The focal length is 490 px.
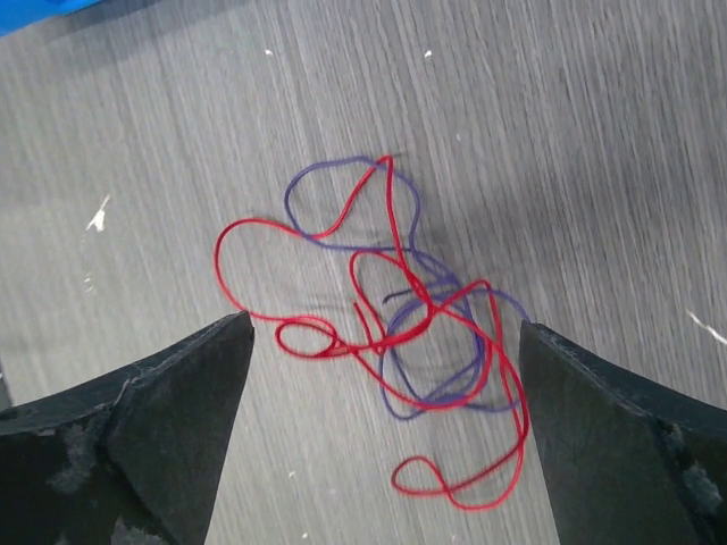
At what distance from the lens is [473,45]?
0.641ft

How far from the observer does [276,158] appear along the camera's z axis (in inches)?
9.03

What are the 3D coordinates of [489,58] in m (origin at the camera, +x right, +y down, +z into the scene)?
(0.051, -0.086, 0.194)

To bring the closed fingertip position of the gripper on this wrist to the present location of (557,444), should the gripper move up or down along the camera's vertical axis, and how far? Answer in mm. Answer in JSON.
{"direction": "down", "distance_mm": 23}

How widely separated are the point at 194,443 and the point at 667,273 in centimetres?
17.8

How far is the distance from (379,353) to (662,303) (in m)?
0.12

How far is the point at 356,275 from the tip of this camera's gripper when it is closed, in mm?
79

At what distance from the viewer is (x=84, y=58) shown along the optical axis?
254 millimetres

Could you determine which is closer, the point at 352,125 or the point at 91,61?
the point at 352,125

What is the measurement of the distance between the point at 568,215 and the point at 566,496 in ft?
0.39

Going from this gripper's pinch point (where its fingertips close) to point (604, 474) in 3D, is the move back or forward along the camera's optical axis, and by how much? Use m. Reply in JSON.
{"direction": "back", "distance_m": 0.061}

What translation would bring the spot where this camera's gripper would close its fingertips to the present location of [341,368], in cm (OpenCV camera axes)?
(-1.6, 2.8, 8.6)

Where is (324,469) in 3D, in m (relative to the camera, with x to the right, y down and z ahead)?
(-0.019, 0.099, 0.247)

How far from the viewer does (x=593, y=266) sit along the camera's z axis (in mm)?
193

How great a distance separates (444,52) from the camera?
199mm

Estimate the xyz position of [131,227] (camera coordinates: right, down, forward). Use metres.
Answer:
(-0.120, -0.023, 0.261)

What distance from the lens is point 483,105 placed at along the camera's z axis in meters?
0.20

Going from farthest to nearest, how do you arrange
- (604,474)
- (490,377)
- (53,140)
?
1. (53,140)
2. (490,377)
3. (604,474)

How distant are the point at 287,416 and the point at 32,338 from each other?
0.538 feet

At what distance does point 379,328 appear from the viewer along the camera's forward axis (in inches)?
8.90

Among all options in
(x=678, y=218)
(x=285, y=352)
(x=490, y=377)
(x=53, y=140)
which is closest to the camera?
(x=678, y=218)

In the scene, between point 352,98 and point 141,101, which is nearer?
point 352,98

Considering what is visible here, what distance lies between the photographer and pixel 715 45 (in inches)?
6.66

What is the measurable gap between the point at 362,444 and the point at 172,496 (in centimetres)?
14.7

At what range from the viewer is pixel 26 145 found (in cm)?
27.4

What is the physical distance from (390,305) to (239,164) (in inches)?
3.86
